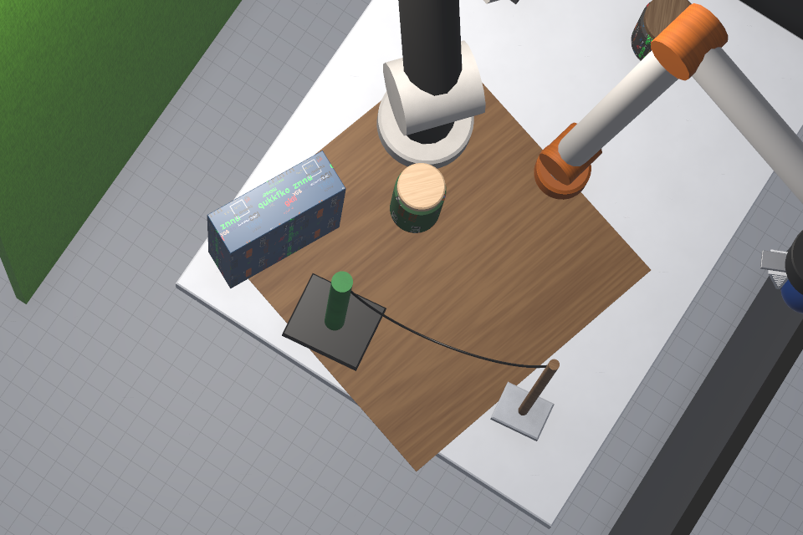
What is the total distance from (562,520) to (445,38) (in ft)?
4.200

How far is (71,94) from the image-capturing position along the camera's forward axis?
134.07 inches

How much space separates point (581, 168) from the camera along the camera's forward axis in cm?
305.8

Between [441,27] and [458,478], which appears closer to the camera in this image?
[441,27]

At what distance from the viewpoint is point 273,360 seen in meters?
3.966

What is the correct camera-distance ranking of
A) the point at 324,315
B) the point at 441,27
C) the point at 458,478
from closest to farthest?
1. the point at 441,27
2. the point at 324,315
3. the point at 458,478

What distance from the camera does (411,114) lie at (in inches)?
116.93

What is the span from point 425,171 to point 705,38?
630mm

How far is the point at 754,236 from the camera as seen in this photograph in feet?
13.371

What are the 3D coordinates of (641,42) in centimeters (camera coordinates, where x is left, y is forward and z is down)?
(-32.0, 315.7, -30.0)

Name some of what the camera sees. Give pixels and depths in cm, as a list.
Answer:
- jar (417,198): 302.1 cm

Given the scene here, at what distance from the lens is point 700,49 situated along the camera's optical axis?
8.140ft

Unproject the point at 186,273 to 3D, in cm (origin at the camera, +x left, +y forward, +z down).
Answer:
(28.1, 310.1, 0.8)

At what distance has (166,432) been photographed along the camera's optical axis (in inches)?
154.55

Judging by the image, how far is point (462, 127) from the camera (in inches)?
123.47

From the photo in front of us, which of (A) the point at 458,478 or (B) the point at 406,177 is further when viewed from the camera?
(A) the point at 458,478

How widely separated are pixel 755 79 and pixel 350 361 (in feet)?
2.231

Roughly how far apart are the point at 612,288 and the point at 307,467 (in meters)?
0.954
